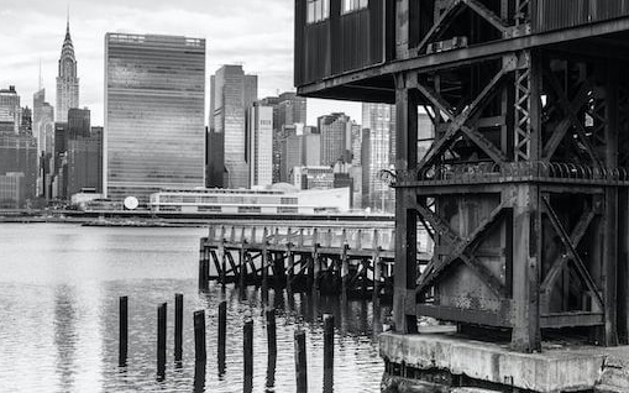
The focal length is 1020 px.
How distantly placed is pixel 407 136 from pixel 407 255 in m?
2.38

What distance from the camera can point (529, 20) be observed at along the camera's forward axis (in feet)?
57.1

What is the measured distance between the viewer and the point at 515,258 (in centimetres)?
1741

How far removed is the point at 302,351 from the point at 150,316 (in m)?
24.0

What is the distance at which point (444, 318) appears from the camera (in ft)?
63.2

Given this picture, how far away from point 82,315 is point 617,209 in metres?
34.3

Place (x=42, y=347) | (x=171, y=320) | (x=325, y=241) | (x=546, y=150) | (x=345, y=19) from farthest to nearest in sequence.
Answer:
(x=325, y=241)
(x=171, y=320)
(x=42, y=347)
(x=345, y=19)
(x=546, y=150)

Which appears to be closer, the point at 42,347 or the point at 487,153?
the point at 487,153

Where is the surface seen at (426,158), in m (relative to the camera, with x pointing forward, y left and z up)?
(19.68, -2.16, 0.72)

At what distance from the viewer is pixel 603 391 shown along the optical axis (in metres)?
16.5

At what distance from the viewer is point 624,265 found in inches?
727

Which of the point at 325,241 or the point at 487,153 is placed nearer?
the point at 487,153

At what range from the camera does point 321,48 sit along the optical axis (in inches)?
894

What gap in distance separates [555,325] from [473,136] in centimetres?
364

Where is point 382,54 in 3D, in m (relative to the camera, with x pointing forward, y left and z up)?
(20.76, -1.38, 2.86)

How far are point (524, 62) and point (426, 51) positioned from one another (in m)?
2.89

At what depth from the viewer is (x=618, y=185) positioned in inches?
721

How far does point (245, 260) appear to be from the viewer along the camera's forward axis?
2523 inches

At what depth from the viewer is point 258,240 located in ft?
211

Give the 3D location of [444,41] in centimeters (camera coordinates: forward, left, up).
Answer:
(1991, -252, 300)

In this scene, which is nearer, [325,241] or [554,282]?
[554,282]

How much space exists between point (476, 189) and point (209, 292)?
145 feet

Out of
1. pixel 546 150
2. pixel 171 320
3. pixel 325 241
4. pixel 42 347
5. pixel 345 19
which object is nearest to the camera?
pixel 546 150
